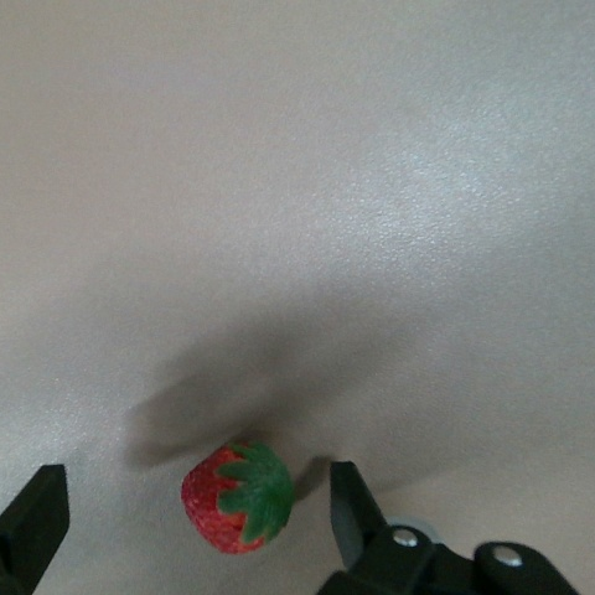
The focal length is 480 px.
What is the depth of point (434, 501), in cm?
15.3
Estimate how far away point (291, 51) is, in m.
0.154
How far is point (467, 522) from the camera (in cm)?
15.2
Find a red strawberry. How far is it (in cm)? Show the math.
Location: (237, 495)
Edges: (198, 531), (282, 463)
Size in pixels = √((282 − 198)² + (531 − 463)²) = 108 px
Real size ≈ 3.2 cm
Depth = focal length × real size ÷ size in pixels = 480 × 3.2 ÷ 108 = 14.2 cm
